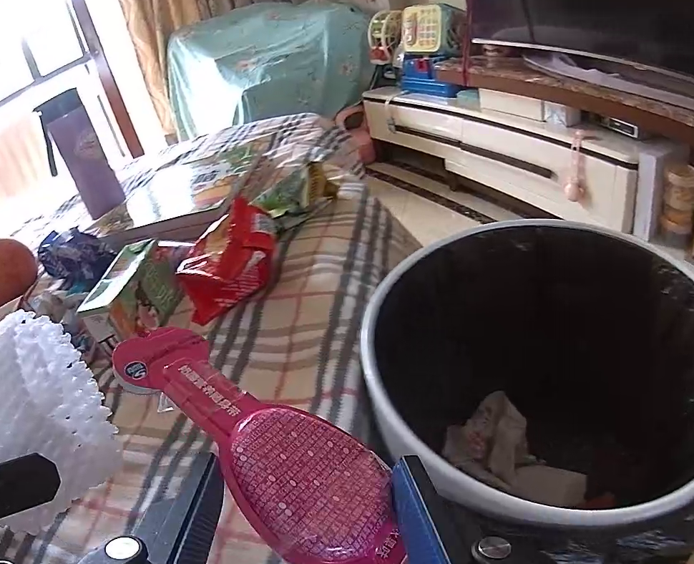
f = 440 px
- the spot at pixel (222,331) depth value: 26.9 centimeters.
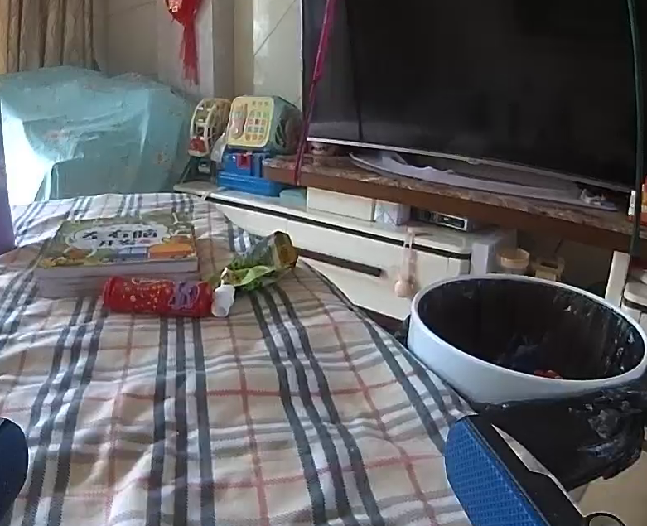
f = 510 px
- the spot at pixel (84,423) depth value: 25.8 centimeters.
